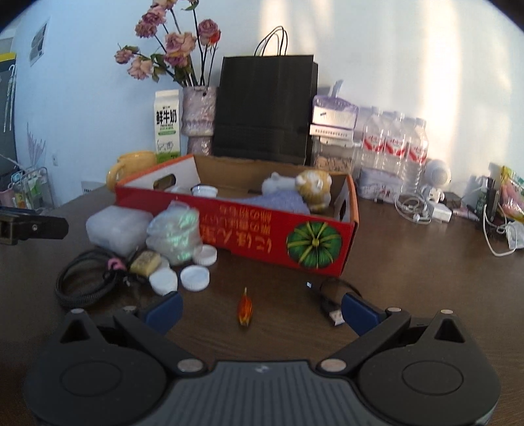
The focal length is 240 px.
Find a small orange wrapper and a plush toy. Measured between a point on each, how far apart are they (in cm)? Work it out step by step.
Small orange wrapper: at (244, 311), depth ~ 20.7 cm
Plush toy: at (311, 183), depth ~ 34.5 cm
Gap in the image plane ~ 16.7 cm
Depth gap = 34.5 - 20.7 = 13.8 cm
Distance = sqrt(gap in the image plane**2 + depth gap**2) = sqrt(16.7**2 + 13.8**2) = 21.7 cm
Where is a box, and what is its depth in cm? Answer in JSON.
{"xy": [277, 237], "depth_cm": 26.2}
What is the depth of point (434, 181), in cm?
51.9
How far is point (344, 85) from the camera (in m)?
0.546
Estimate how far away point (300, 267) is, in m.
0.273
